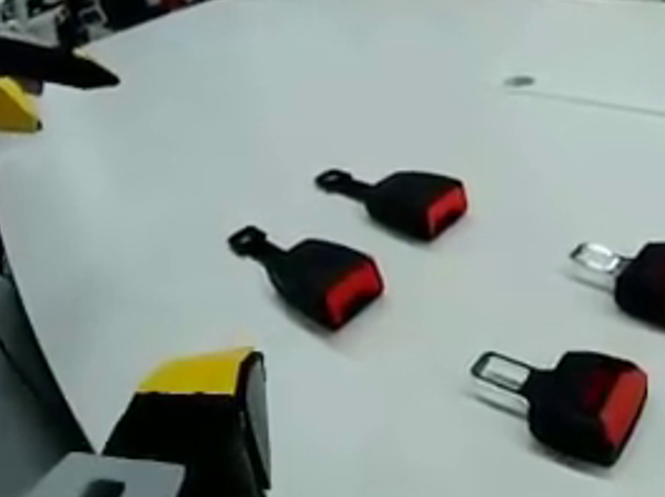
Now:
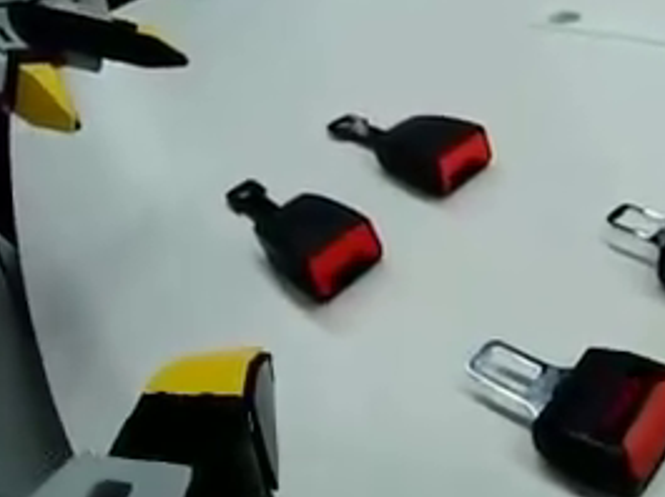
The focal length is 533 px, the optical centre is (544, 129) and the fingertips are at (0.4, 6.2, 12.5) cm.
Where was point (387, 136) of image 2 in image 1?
[374, 189]
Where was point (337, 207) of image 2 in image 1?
[342, 249]
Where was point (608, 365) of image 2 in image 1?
[582, 362]
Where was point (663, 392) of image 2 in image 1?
[627, 381]
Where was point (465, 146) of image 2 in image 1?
[447, 198]
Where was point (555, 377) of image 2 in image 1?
[541, 377]
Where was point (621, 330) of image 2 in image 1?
[587, 339]
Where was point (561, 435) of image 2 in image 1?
[550, 415]
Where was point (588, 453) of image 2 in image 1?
[571, 427]
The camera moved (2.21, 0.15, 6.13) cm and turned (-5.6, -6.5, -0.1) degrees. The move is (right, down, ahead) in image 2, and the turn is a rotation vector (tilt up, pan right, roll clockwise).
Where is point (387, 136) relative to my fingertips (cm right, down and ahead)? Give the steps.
Match in image 1: (374, 189)
Lens distortion: small
With the camera's turn undone = (374, 189) rotated by (5.6, 6.5, 0.1) degrees = (439, 135)
Parallax in x = 439 - 387 = 52 px
Pixels from centre = 439 - 544 = -105 px
Depth = (focal length * move right - pixels from centre * move ahead) / parallax = (533 * 2.21 - (-105) * 6.13) / 52 = (1177.93 - (-643.65)) / 52 = 1821.58 / 52 = 35.0 cm
Right of the camera ~ -10.6 cm
Down from the camera ~ 0.5 cm
Offset = (right, down, depth) - fingertips = (-10.6, 0.5, 35.0) - (0.4, 6.2, 12.5) = (-11.0, -5.7, 22.5) cm
Between the fingers? no
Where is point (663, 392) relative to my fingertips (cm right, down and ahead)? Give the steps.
Match in image 1: (627, 381)
Lens distortion: significant, but it mostly cancels in the depth
With the camera's turn undone = (627, 381) rotated by (5.6, 6.5, 0.1) degrees = (685, 325)
Parallax in y = 325 - 392 = -67 px
Pixels from centre = 325 - 129 = 196 px
Depth = (focal length * move down - pixels from centre * move ahead) / parallax = (533 * 0.15 - 196 * 6.13) / (-67) = (79.95 - 1201.48) / (-67) = -1121.53 / (-67) = 16.7 cm
Right of the camera ~ 4.2 cm
Down from the camera ~ 9.3 cm
Offset = (right, down, depth) - fingertips = (4.2, 9.3, 16.7) - (0.4, 6.2, 12.5) = (3.8, 3.1, 4.2) cm
Between the fingers? no
